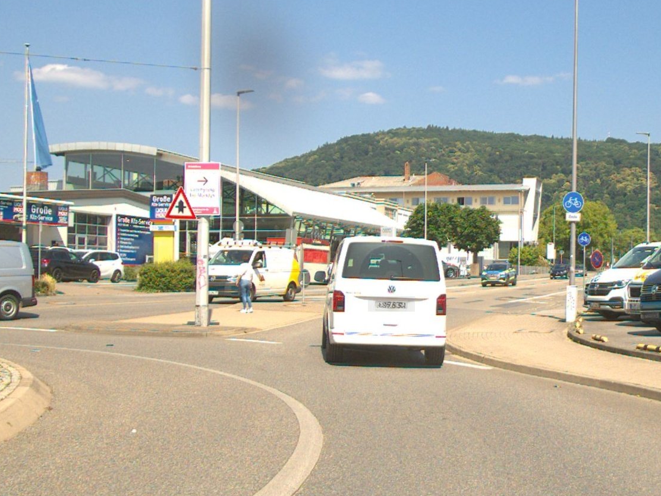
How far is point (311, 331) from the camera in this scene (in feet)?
77.8

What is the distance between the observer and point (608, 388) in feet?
40.9

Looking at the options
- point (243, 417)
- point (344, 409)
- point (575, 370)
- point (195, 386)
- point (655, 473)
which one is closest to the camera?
point (655, 473)

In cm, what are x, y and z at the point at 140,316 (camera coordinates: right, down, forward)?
(-524, 183, 2729)

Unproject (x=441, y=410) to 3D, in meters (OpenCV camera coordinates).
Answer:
(1.19, 1.66, 10.20)

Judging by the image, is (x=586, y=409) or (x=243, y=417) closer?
(x=243, y=417)

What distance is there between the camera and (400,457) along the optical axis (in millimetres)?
7507

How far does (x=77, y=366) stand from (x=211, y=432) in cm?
547

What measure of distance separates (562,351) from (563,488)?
1028 cm

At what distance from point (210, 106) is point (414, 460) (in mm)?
17004

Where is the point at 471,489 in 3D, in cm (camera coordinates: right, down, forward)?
(96, 158, 648)

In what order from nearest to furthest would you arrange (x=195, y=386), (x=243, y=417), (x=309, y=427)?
(x=309, y=427), (x=243, y=417), (x=195, y=386)

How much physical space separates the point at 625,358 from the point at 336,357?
463cm

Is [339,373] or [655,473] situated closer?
[655,473]

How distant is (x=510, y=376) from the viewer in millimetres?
13823

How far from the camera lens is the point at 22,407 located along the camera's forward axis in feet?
28.7

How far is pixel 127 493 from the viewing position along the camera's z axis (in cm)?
623

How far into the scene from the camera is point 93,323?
23961mm

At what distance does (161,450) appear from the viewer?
757cm

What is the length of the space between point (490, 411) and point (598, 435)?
5.27ft

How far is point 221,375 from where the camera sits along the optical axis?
1266cm

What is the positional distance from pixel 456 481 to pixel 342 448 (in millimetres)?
1357

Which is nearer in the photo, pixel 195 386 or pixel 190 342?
pixel 195 386
